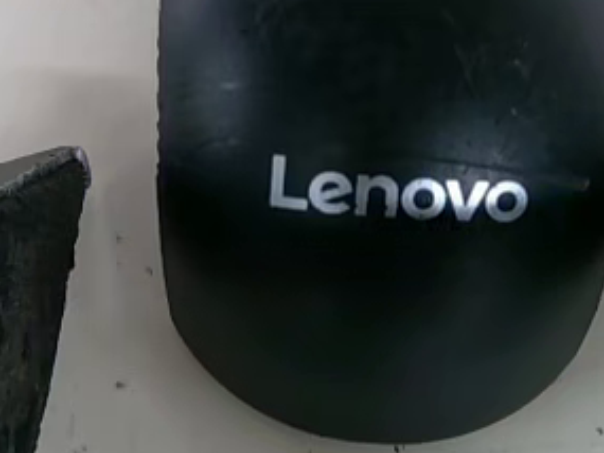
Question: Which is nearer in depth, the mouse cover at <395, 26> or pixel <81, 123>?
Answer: Should be the mouse cover at <395, 26>.

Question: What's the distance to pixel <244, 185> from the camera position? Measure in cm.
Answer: Somewhere near 8.8 centimeters.

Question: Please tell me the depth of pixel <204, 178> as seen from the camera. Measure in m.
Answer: Pixel <204, 178> sits about 0.090 meters away.

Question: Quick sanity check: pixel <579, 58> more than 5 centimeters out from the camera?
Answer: yes

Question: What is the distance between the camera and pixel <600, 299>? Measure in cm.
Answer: Its depth is about 10.8 centimeters.

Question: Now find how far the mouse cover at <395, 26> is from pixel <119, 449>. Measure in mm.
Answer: Just about 59 millimeters.

